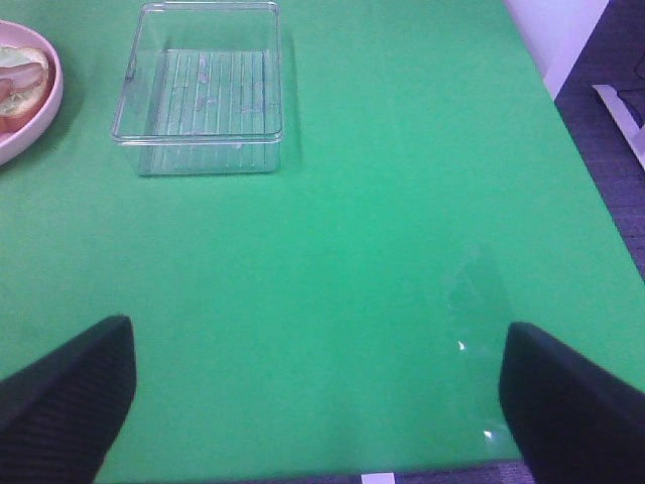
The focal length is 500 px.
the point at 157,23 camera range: 0.512m
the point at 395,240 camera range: 0.400m
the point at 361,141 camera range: 0.461m
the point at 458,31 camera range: 0.568m
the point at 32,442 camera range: 0.078m
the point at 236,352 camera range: 0.341m
